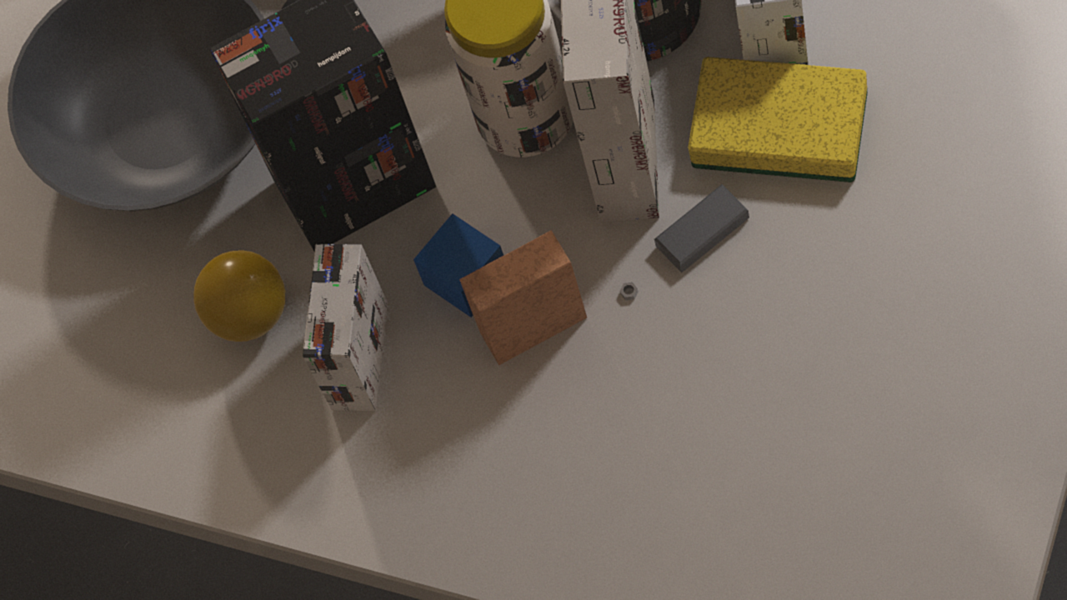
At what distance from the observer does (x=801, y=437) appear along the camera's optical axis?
67.52 inches

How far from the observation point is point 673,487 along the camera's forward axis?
1713mm

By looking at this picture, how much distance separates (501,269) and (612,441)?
0.419 feet

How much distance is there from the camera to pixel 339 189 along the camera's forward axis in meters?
1.761

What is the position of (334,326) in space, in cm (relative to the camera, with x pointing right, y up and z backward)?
(-11.8, -1.6, -169.1)

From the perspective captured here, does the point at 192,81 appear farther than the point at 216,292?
Yes

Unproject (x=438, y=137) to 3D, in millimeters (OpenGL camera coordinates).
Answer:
(-61, 104, -1833)

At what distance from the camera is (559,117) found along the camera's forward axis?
179.1cm

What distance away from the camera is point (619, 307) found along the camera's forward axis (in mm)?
1767

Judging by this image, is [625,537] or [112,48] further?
[112,48]

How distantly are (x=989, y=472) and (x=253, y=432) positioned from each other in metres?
0.450

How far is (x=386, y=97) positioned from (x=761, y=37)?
0.803ft

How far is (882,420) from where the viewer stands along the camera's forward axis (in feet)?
5.618

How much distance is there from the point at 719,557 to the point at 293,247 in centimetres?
34.5

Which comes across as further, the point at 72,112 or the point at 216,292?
the point at 72,112

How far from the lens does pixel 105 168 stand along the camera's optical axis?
1851 millimetres

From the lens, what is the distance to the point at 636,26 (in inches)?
67.59
